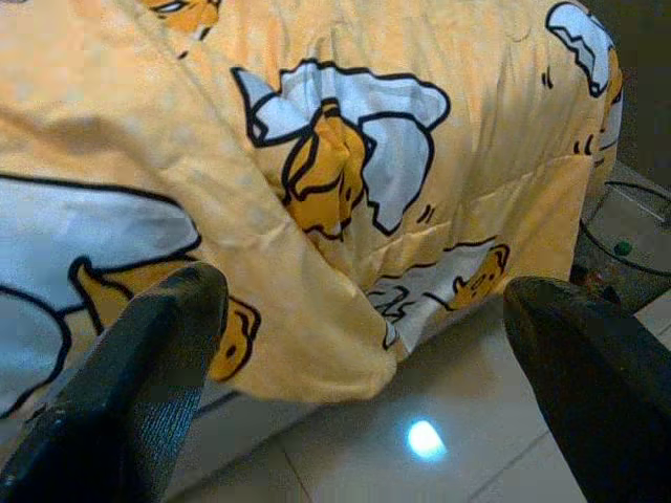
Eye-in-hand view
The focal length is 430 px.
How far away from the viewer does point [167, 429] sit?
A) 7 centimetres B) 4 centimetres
A
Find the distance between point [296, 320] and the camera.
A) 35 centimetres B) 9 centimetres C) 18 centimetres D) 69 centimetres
A
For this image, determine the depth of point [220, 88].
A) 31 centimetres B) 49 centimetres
A
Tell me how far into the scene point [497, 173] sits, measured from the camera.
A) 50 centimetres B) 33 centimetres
A
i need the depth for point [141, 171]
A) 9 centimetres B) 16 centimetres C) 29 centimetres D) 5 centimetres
C
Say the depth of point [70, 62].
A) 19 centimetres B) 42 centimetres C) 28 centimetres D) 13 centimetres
C
